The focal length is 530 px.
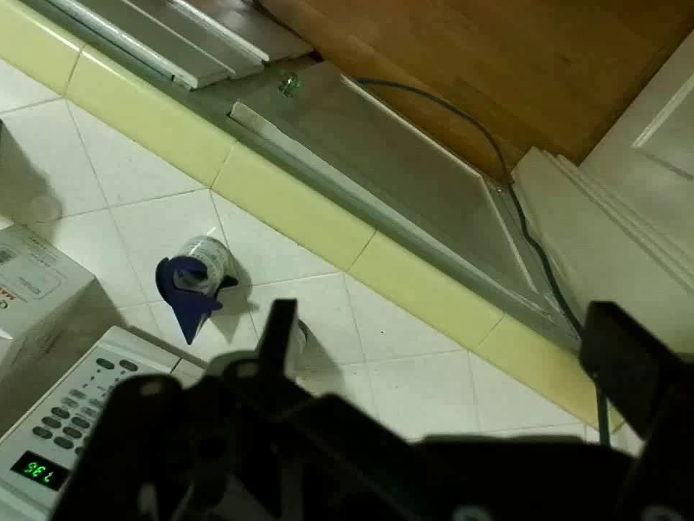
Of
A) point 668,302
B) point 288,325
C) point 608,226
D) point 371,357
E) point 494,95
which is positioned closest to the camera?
point 288,325

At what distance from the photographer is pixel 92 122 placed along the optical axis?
0.496m

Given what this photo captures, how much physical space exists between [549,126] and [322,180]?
113.4 centimetres

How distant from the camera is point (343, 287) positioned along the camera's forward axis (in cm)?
54.3

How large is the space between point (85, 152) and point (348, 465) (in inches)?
20.24

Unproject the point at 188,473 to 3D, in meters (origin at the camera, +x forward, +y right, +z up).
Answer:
(0.110, -0.033, -0.045)

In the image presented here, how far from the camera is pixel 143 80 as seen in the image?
485 millimetres

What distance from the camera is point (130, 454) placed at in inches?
3.47

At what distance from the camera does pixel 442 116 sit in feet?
4.910

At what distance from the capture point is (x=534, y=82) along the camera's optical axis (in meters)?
1.448

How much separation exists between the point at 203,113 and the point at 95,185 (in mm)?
130

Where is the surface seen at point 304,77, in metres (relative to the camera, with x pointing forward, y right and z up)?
(1.036, -0.083, 0.358)

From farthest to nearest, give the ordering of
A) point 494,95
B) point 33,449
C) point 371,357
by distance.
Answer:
point 494,95, point 371,357, point 33,449

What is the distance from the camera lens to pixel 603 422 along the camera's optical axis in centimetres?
50.9

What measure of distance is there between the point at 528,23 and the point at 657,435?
4.968ft

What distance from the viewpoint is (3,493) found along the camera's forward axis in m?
0.371

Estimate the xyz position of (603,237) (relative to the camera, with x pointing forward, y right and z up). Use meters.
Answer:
(0.889, 0.426, 0.038)

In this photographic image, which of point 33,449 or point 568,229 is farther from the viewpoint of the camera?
point 568,229

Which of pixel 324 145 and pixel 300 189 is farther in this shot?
pixel 324 145

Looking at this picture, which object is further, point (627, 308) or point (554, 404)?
point (627, 308)

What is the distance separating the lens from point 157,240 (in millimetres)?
538

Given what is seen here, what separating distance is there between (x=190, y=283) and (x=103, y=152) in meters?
0.152

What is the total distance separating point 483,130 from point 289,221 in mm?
1120
